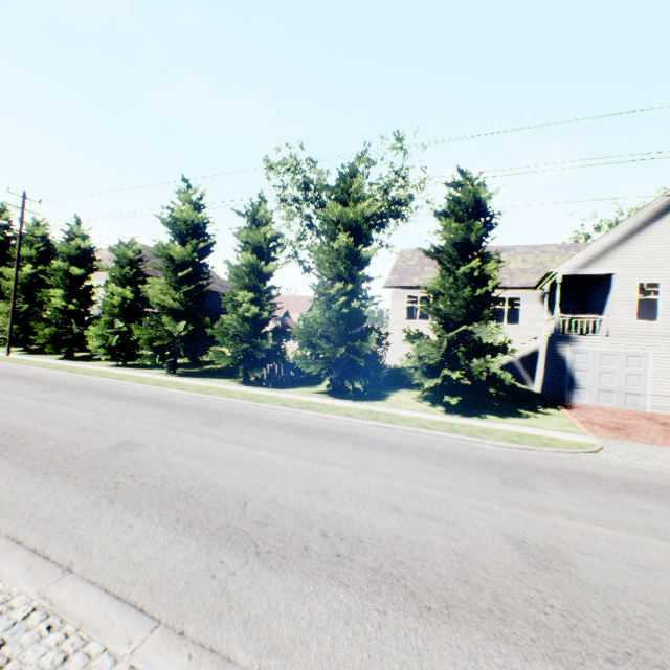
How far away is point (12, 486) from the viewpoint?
5277 millimetres

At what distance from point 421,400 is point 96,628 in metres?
14.1

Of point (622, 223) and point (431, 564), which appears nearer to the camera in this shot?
point (431, 564)

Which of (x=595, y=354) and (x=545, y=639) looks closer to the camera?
(x=545, y=639)

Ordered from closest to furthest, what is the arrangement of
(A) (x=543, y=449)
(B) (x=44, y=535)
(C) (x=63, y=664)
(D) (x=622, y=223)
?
(C) (x=63, y=664) < (B) (x=44, y=535) < (A) (x=543, y=449) < (D) (x=622, y=223)

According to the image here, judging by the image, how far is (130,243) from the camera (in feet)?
76.9

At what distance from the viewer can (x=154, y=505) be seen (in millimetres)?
5027

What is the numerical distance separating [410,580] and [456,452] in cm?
567

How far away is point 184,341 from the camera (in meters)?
20.2

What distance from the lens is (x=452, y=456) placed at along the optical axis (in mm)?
8531

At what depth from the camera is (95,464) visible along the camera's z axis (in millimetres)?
6375

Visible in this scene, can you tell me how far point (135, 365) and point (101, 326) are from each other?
356cm

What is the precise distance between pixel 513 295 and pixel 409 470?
64.8 feet

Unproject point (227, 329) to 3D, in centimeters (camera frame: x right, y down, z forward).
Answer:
(-618, -33, 1930)

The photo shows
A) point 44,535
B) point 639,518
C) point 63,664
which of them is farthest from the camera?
point 639,518

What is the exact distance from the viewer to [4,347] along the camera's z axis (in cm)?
2870

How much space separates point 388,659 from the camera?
2820 millimetres

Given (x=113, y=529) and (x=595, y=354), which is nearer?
(x=113, y=529)

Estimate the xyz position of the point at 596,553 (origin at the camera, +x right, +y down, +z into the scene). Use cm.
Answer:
(363, 303, 466)

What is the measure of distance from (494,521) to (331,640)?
3.50 m

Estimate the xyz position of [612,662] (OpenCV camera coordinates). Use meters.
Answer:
(2.48, 2.91, 2.98)

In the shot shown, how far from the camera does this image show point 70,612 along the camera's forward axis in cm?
303

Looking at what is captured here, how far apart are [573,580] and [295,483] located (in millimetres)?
4195
